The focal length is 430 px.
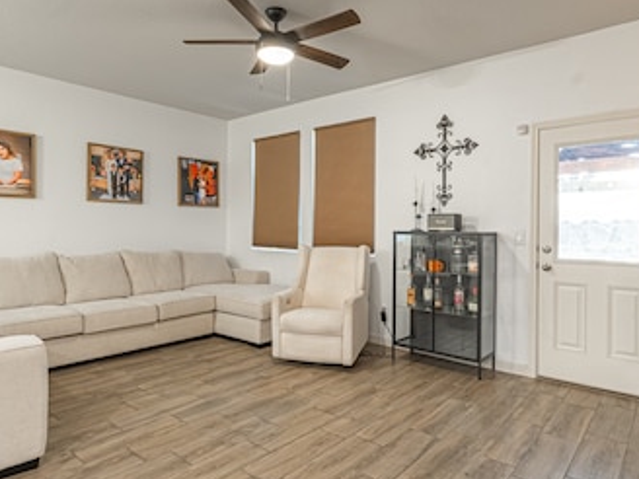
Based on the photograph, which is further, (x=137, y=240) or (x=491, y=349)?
(x=137, y=240)

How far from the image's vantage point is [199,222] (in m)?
5.74

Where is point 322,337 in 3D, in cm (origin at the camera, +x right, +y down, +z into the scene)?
(2, 84, 373)

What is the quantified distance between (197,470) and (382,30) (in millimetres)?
3125

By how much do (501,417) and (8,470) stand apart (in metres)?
2.80

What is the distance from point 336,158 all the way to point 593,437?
3.36 metres

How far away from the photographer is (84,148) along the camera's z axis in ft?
15.0

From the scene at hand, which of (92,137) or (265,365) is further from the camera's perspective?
(92,137)

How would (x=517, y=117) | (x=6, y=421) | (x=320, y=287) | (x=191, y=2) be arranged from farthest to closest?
(x=320, y=287), (x=517, y=117), (x=191, y=2), (x=6, y=421)

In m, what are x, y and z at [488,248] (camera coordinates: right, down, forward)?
(1.45, 0.06, 3.73)

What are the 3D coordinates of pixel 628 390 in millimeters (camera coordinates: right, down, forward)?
(2214, 1072, 3171)

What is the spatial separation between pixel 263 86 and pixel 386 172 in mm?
1605

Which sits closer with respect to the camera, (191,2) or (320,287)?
(191,2)

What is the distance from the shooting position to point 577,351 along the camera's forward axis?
3.37 metres

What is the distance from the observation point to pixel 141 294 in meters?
4.63

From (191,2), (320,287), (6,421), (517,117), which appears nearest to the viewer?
(6,421)

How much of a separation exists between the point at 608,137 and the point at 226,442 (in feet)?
11.1

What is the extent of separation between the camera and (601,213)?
3.26 m

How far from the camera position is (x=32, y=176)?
422 centimetres

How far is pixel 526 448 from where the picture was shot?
2.45 meters

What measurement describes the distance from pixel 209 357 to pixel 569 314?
3102mm

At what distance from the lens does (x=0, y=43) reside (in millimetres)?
3431

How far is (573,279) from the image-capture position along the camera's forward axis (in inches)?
133
